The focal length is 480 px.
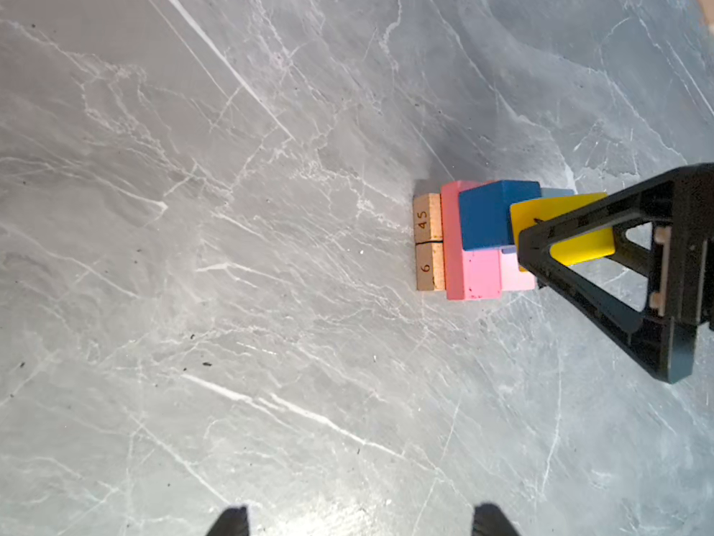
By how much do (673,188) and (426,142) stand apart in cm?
15.3

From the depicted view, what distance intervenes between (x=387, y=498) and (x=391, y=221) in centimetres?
13.7

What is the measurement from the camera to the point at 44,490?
176 mm

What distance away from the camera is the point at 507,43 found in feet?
1.093

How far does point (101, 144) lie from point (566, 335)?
0.309 metres

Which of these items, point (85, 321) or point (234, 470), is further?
point (234, 470)

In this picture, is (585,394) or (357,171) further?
(585,394)

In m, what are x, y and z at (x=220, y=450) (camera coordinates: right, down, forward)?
(-0.059, 0.073, 0.210)

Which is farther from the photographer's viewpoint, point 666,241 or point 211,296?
point 211,296

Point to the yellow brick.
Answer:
(589,244)

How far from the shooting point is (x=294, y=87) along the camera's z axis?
0.240m

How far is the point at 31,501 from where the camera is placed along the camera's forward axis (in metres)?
0.173

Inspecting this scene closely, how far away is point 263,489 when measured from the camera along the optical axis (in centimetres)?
21.9

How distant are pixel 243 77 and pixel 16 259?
4.63 inches

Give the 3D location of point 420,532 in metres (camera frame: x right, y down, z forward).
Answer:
(0.035, 0.134, 0.265)

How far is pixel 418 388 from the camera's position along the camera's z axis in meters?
0.270

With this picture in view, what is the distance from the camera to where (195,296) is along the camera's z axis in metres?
0.208

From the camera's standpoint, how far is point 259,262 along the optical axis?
225mm
